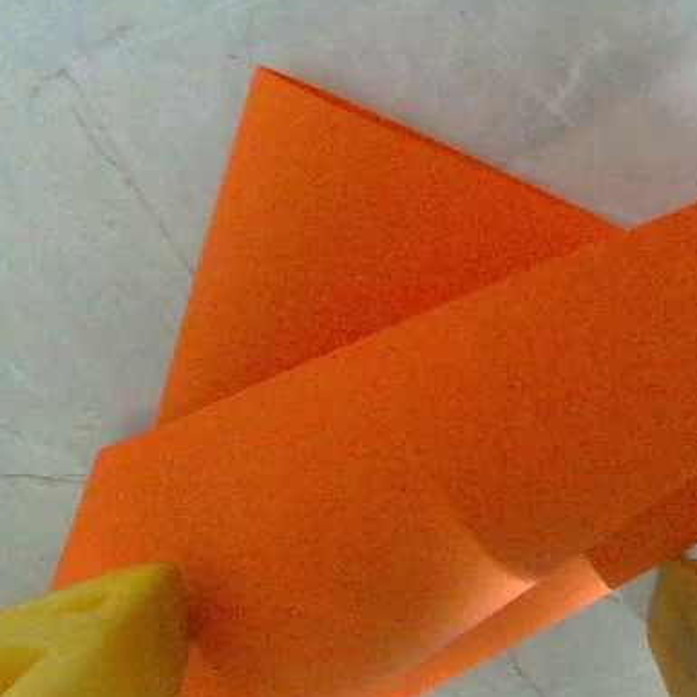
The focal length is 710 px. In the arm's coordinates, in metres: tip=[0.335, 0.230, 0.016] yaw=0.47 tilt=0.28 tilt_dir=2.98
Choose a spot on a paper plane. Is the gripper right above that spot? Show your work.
Paper plane: pixel (439, 440)
Spot straight below the gripper: (423, 600)
Error right in the picture ≈ 0.004 m
Error up in the picture ≈ 0.027 m
Picture right, in the arm's axes = (cos(yaw), sin(yaw)) = (cos(0.47), sin(0.47)) = (0.892, 0.453)
Picture up, in the arm's axes = (-sin(yaw), cos(yaw)) = (-0.453, 0.892)
Move = error right × picture right + error up × picture up = 0.004 × (0.892, 0.453) + 0.027 × (-0.453, 0.892) = (-0.009, 0.026) m
Target = tip + move = (0.335, 0.230) + (-0.009, 0.026) = (0.326, 0.256) m
Distance to move = √((-0.009)² + 0.026²) = 0.028 m
Lined up (within 0.02 m)? 0.028 ≥ 0.02, so no
